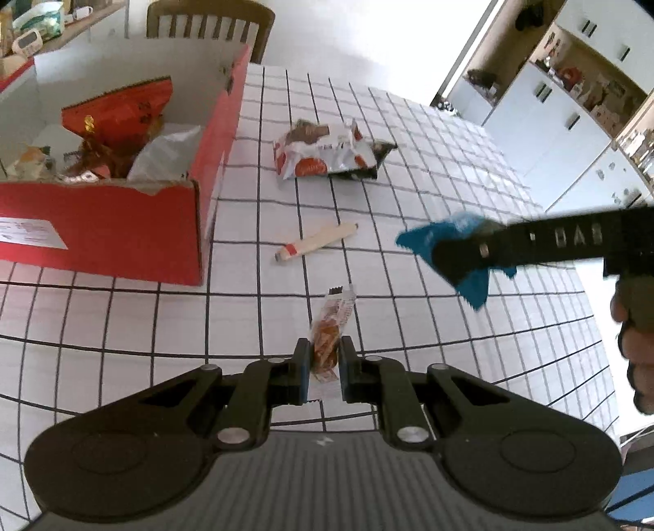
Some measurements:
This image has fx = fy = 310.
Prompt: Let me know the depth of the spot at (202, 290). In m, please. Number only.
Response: 0.208

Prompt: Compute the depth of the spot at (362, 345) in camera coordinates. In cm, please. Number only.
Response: 22.4

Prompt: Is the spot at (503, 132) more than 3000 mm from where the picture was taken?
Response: No.

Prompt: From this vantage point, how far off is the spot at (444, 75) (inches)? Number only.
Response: 40.5

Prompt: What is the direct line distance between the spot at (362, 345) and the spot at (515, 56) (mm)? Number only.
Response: 3101

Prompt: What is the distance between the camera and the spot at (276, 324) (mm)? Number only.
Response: 212

